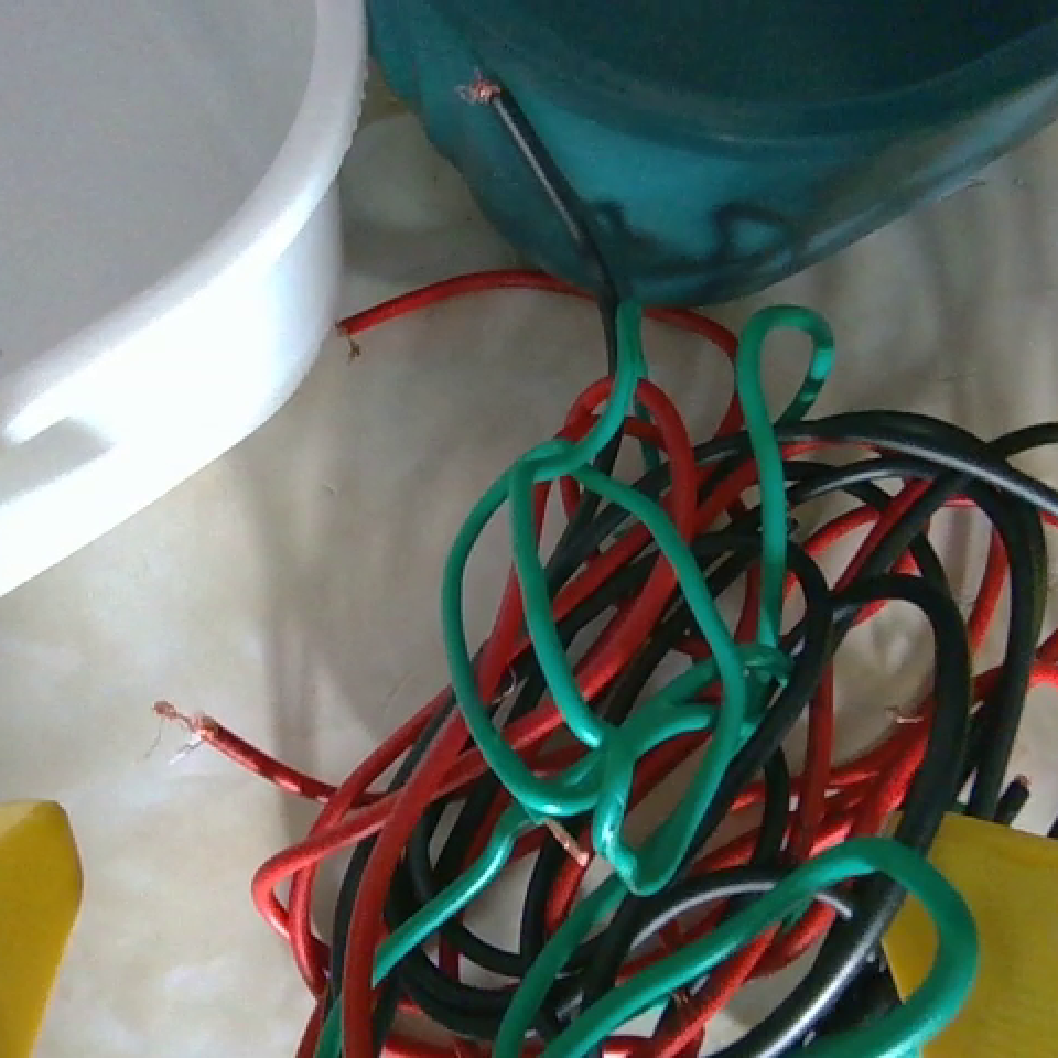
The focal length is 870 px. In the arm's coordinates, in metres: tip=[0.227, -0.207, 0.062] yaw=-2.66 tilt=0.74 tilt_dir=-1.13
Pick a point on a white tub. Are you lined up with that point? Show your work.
White tub: pixel (58, 232)
Going straight down, the gripper lands at: (464, 837)
Offset right in the picture ≈ -0.082 m
Offset up in the picture ≈ 0.111 m
Picture right, in the arm's axes = (cos(yaw), sin(yaw)) = (cos(-2.66), sin(-2.66)) = (-0.886, -0.463)
Picture up, in the arm's axes = (-sin(yaw), cos(yaw)) = (0.463, -0.886)
Move = offset right × picture right + offset up × picture up = -0.082 × (-0.886, -0.463) + 0.111 × (0.463, -0.886) = (0.124, -0.060) m
Goal = tip + move = (0.227, -0.207) + (0.124, -0.060) = (0.351, -0.267) m
Length of the move = √(0.124² + (-0.060)²) = 0.138 m
Lined up (within 0.02 m)? 0.138 ≥ 0.02, so no
